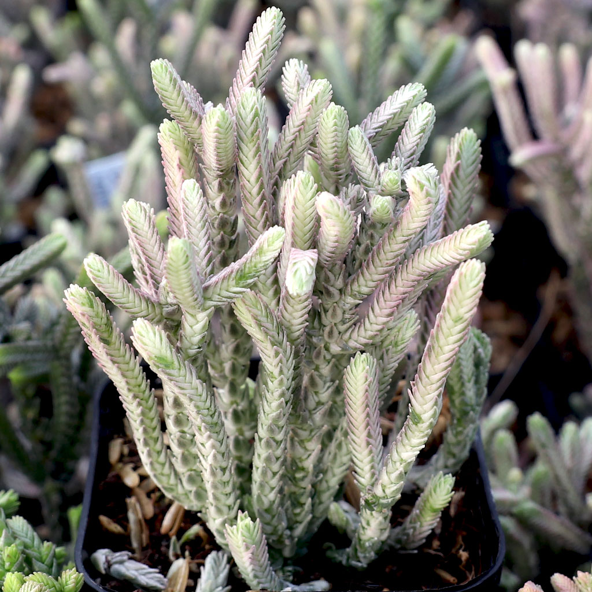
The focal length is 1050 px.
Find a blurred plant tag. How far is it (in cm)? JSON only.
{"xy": [104, 177], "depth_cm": 28.6}
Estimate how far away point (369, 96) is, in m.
0.30
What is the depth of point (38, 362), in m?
0.21
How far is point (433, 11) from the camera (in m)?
0.35
